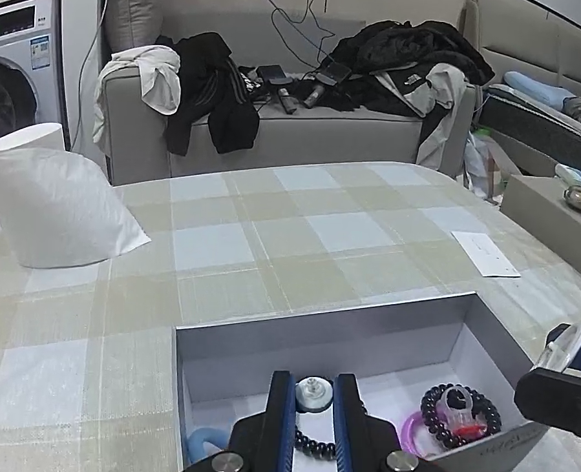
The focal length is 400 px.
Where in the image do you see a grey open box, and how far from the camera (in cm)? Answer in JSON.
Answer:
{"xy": [311, 330], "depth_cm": 20.9}

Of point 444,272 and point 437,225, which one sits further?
point 437,225

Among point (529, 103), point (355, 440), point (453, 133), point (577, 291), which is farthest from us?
point (529, 103)

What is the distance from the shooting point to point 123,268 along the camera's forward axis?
33.8 centimetres

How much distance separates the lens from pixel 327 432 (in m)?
0.20

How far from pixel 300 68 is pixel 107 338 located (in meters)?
1.59

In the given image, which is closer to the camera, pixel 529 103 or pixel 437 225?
pixel 437 225

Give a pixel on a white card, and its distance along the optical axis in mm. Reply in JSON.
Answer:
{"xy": [485, 253], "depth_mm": 392}

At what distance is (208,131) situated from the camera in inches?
45.52

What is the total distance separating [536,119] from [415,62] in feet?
2.59

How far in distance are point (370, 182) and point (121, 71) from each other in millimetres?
866

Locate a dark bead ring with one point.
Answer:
(430,414)

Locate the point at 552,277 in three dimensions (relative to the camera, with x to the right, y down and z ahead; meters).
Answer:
(0.284, 0.037, 0.364)

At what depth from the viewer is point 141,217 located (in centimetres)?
42.1

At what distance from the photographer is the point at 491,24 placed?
6.181 feet

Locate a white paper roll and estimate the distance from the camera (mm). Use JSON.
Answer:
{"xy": [55, 198], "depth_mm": 317}

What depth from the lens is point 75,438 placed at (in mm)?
187

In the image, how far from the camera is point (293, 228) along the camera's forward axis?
0.41 metres

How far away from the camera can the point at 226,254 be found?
1.199 feet

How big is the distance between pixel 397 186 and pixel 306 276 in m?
0.25

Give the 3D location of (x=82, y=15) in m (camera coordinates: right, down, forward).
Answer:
(-0.678, -0.746, 1.030)

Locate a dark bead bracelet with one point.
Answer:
(314,445)
